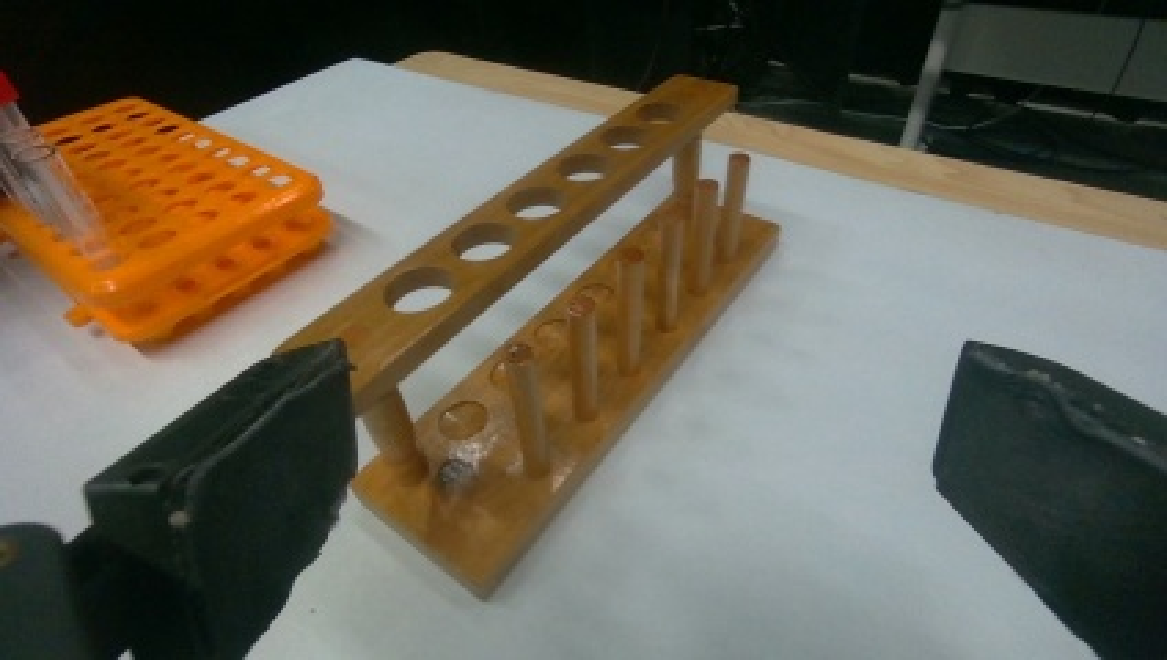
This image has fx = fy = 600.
> Length of the wooden tube rack at (480, 468) (longest side)? I need it in cm. Reply in plain English.
around 20.8 cm
> Can you measure the wooden tube rack at (480, 468) to the orange rack at (216, 218)? I need it in cm. Reply in plain English.
21.3 cm
> Could you tell me the width of the wooden tube rack at (480, 468)? I need it in cm. Reply in plain English.
Somewhere near 10.0 cm.
